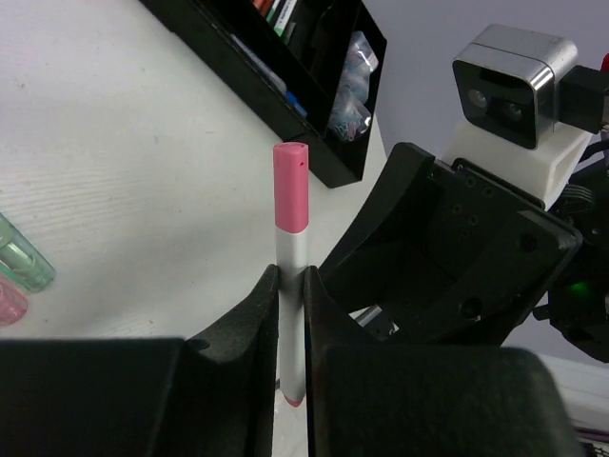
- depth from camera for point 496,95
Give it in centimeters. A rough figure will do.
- Approx. 15 cm
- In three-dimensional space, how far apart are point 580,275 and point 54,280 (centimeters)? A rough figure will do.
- Approx. 35 cm
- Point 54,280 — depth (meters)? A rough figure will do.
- Approx. 0.26 m
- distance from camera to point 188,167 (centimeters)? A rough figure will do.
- Approx. 36 cm
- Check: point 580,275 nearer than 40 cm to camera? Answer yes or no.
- Yes
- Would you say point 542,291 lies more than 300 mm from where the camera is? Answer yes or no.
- No
